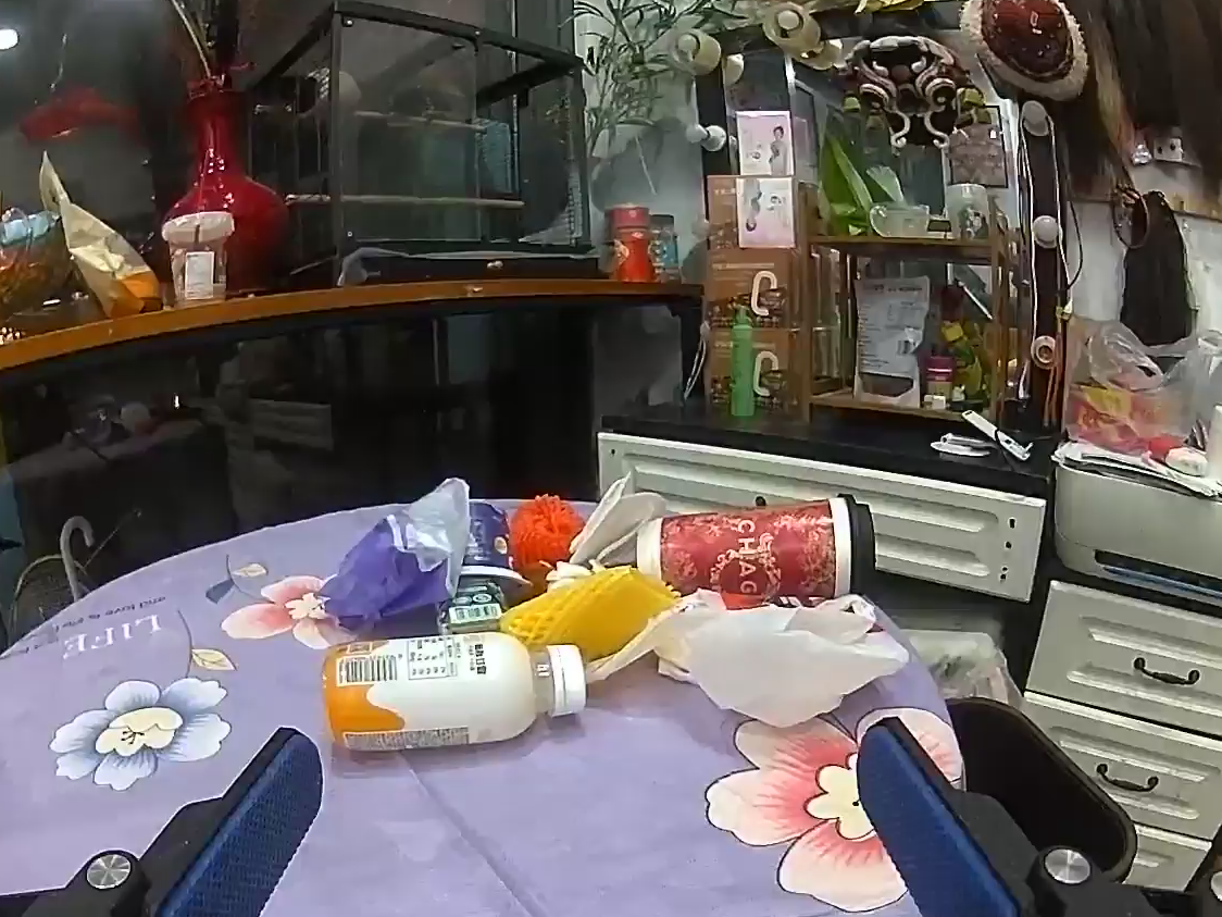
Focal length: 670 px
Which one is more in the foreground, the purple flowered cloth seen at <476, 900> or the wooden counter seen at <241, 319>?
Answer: the purple flowered cloth
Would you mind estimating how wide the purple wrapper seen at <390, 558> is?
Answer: 0.066 meters
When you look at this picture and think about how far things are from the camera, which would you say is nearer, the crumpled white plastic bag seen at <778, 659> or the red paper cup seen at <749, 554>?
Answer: the crumpled white plastic bag
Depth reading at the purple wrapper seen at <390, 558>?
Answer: 0.413 meters
